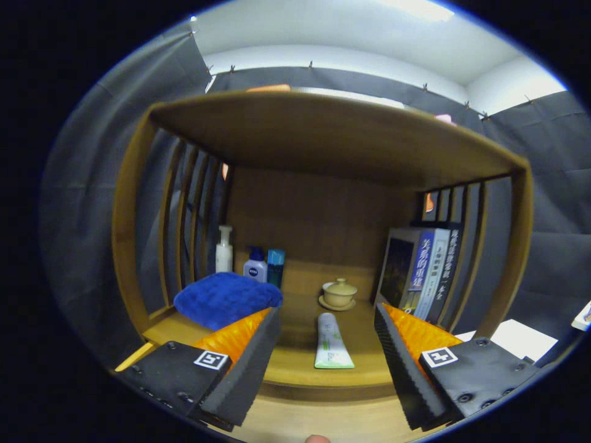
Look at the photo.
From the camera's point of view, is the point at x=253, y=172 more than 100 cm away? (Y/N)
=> N
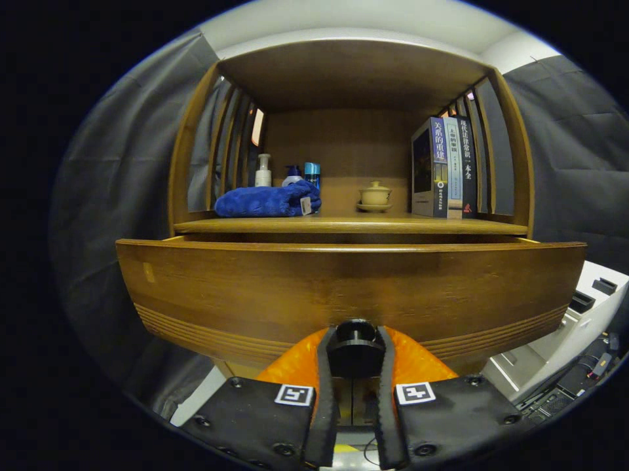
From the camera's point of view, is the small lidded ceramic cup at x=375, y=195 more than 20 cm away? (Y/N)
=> Y
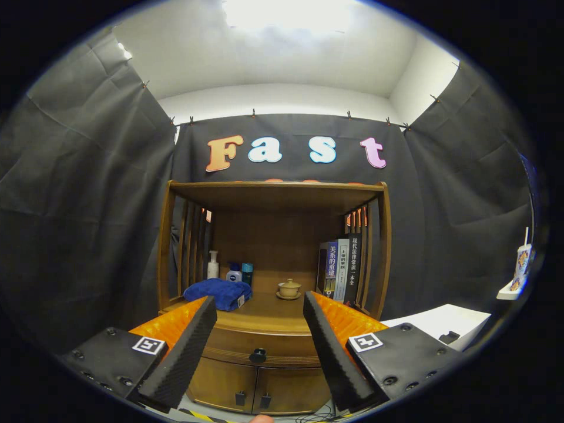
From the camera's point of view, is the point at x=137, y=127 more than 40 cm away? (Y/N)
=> Y
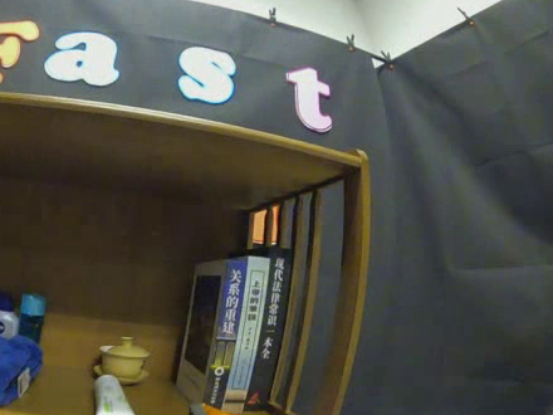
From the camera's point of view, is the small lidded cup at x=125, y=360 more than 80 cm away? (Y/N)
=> N
